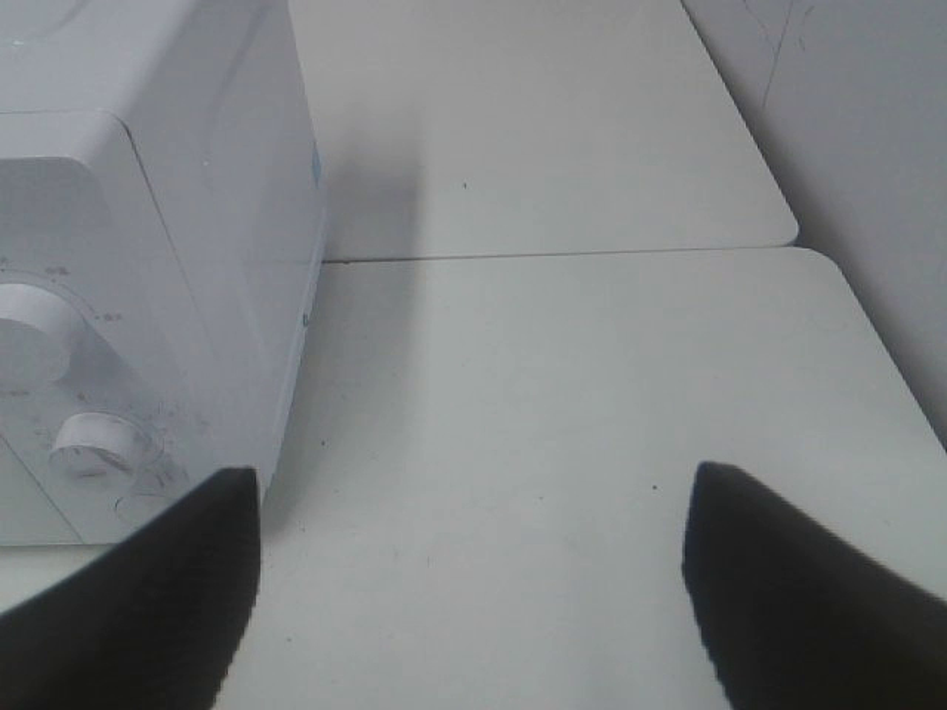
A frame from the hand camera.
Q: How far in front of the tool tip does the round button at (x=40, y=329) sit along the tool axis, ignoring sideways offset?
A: 15.1 centimeters.
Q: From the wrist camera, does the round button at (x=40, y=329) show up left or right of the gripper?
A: Left.
